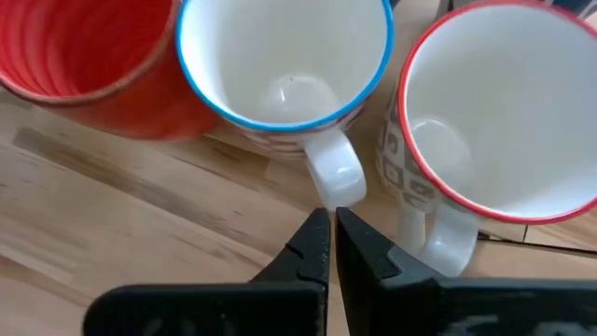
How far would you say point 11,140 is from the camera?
27.8cm

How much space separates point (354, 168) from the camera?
12.1 centimetres

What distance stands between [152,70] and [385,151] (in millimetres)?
105

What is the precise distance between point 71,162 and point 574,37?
0.35 m

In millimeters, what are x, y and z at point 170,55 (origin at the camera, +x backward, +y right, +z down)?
(-122, -54, -46)

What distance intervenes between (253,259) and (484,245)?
0.19 metres

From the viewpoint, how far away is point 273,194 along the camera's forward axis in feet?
0.85

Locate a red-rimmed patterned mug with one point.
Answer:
[505,111]

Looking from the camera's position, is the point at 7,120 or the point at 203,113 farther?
the point at 7,120

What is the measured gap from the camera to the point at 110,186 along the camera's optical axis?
26.6cm

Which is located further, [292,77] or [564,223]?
[564,223]

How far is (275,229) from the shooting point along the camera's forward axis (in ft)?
0.83

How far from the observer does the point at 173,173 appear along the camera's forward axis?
266 millimetres

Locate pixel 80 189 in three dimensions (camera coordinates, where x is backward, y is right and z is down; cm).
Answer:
(-26.7, -19.9, 1.8)

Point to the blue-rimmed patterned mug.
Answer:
(284,69)

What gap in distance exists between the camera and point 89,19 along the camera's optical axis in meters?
0.16

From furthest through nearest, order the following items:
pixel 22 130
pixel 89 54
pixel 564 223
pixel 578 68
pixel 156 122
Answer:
1. pixel 22 130
2. pixel 564 223
3. pixel 89 54
4. pixel 156 122
5. pixel 578 68

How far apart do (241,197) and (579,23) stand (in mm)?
229

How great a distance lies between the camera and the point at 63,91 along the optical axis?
0.15 meters
